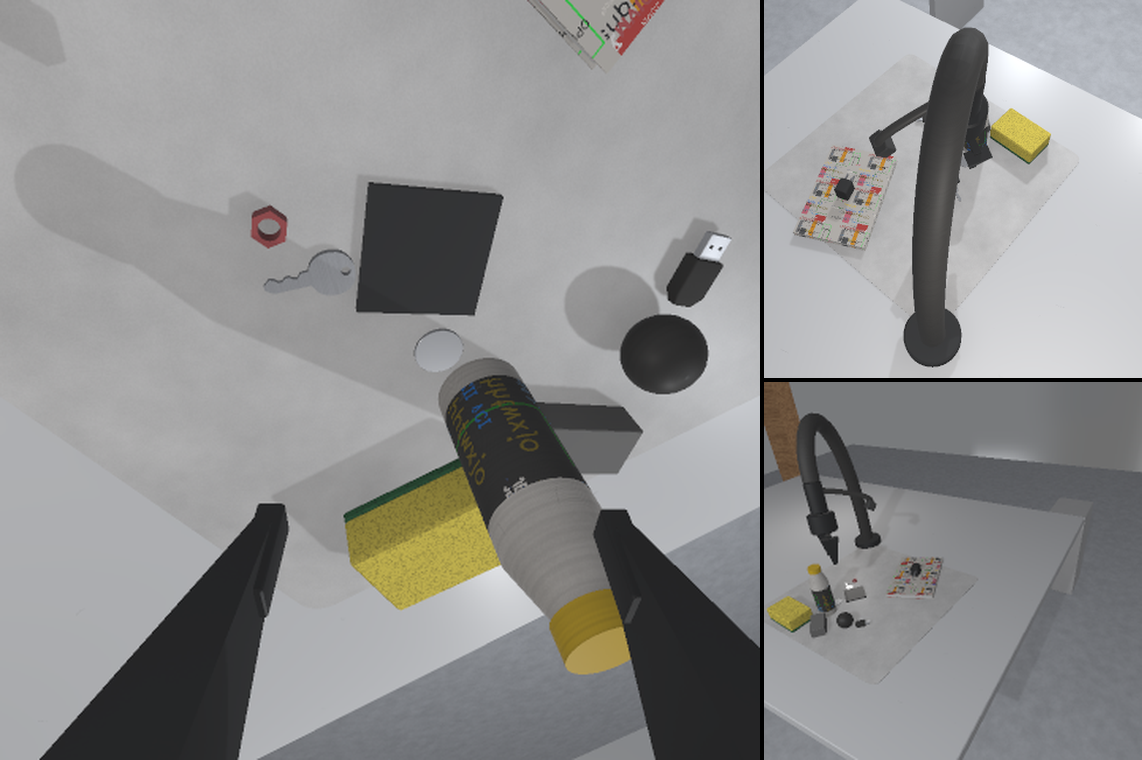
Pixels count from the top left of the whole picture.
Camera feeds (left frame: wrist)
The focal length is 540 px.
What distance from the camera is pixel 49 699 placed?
38.7 centimetres

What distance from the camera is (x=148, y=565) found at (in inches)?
12.65

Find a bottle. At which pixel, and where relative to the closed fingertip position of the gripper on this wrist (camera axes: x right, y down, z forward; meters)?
[534, 510], offset (0.039, 0.008, 0.041)

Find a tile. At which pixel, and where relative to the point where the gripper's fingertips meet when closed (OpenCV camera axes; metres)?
(425,249), offset (0.001, -0.094, 0.070)

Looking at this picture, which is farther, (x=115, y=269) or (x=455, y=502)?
(x=455, y=502)

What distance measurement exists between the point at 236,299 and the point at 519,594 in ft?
1.057

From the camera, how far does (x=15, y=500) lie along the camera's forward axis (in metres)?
0.275

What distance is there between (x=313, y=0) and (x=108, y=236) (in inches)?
4.29

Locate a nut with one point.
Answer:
(264, 236)

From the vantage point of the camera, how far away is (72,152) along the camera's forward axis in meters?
0.188

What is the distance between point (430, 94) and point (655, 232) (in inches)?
4.89

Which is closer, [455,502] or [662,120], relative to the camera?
[662,120]

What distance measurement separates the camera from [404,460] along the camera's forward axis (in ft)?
0.992

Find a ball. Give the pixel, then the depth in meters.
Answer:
[663, 354], 0.242 meters

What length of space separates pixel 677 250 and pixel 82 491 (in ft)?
1.031

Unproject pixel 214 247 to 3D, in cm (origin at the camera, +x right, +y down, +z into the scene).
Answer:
(-6.4, -5.1, 21.4)

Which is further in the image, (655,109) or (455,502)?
(455,502)

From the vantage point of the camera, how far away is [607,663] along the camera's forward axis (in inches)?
7.03

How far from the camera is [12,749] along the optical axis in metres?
0.419

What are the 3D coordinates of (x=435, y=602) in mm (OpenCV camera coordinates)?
(43, 167, 401)

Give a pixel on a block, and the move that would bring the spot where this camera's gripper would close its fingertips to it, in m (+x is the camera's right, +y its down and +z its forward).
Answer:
(594,434), offset (0.097, -0.011, 0.129)

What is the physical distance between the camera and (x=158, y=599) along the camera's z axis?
0.342 meters

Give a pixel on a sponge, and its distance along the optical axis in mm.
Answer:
[420,536], 288 mm
